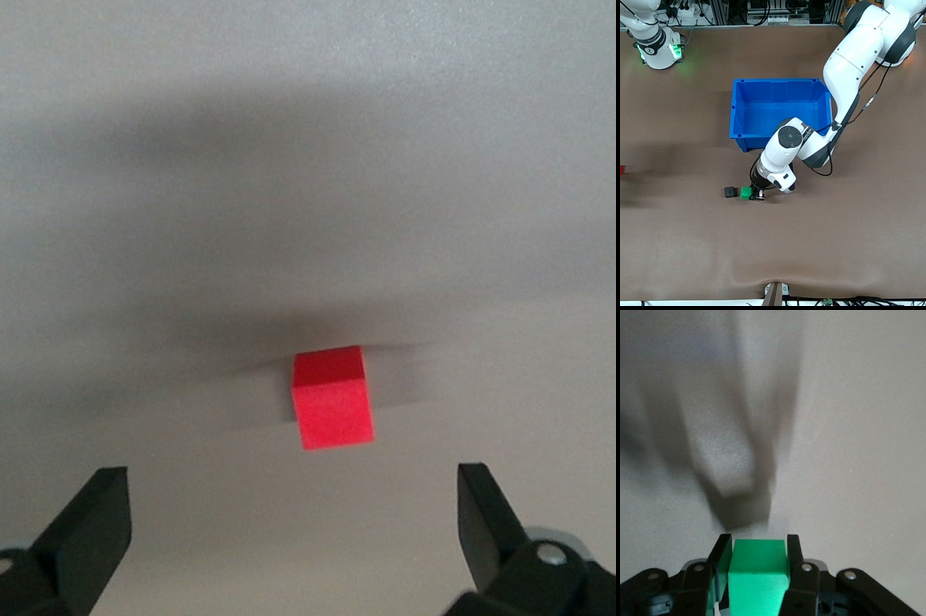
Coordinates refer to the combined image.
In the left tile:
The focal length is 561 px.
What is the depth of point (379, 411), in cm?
30.2
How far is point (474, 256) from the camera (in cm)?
27.4
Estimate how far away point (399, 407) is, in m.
0.301
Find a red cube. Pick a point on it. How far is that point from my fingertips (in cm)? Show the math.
Where the fingertips would meet: pixel (294, 475), depth ≈ 16.4 cm
Red cube: pixel (332, 394), depth ≈ 26.0 cm
Ahead = object depth − fingertip depth = 26.0 − 16.4 = 9.6 cm
Right of the fingertips ≈ 1.2 cm
Down from the fingertips ≈ -0.3 cm
Total distance = √(ahead² + right² + down²) = √(9.6² + 1.2² + (-0.3)²) = 9.7 cm
